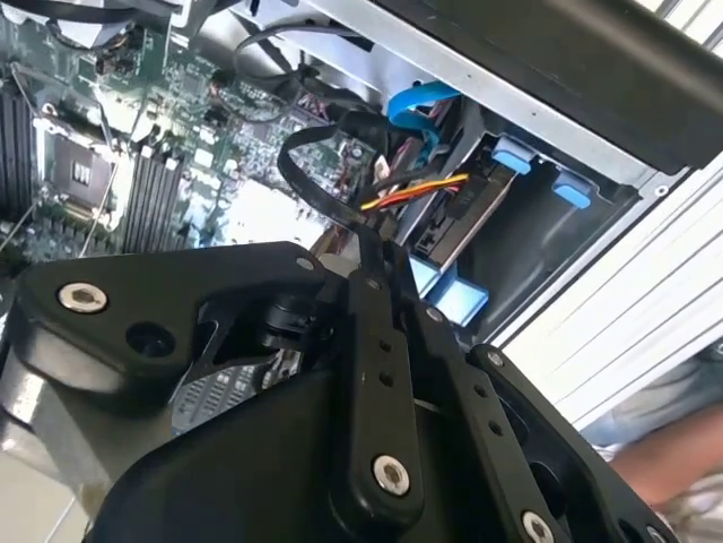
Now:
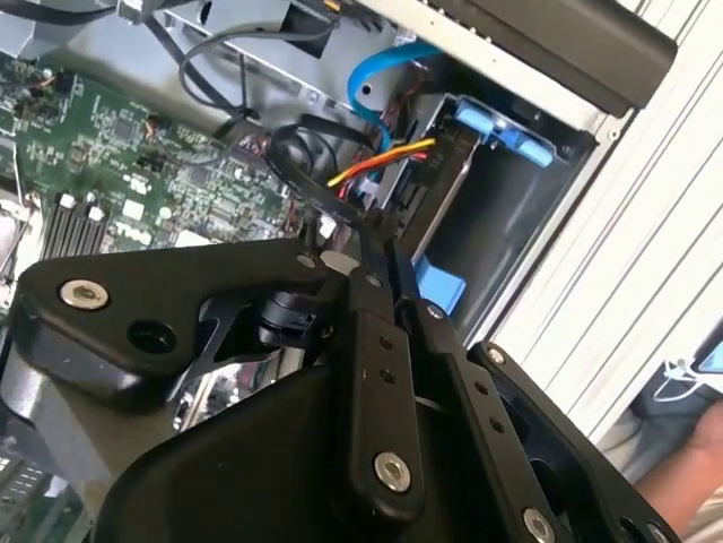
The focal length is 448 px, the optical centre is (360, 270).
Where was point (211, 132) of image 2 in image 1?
[272, 88]
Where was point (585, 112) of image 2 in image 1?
[631, 169]
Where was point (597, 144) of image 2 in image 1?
[639, 198]
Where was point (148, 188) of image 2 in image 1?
[216, 139]
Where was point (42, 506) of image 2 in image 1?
hidden
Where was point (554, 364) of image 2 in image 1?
[599, 324]
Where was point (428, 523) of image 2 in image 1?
on the gripper
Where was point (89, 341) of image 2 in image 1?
on the gripper
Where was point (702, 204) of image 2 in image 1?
out of view
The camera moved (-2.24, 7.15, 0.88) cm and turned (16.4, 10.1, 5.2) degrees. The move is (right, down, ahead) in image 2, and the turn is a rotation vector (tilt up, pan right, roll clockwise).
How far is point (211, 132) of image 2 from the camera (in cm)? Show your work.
In image 1: (272, 88)
Lens distortion: small
Without the rotation = (272, 88) rotated by (-16.4, -10.1, -5.2) degrees = (185, 232)
Shift in y = 232 − 132 = 100 px
Pixels from centre = 232 − 270 = -38 px
Depth = (focal length × move down − pixels from centre × move ahead) / shift = (448 × 7.15 − (-38) × 0.88) / 100 = (3203.2 − (-33.44)) / 100 = 3236.64 / 100 = 32.4 cm
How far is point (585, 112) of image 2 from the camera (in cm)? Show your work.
In image 1: (631, 169)
Lens distortion: small
Without the rotation = (631, 169) rotated by (-16.4, -10.1, -5.2) degrees = (523, 284)
Shift in y = 284 − 112 = 172 px
Pixels from centre = 284 − 270 = 14 px
Depth = (focal length × move down − pixels from centre × move ahead) / shift = (448 × 7.15 − 14 × 0.88) / 172 = (3203.2 − 12.32) / 172 = 3190.88 / 172 = 18.6 cm
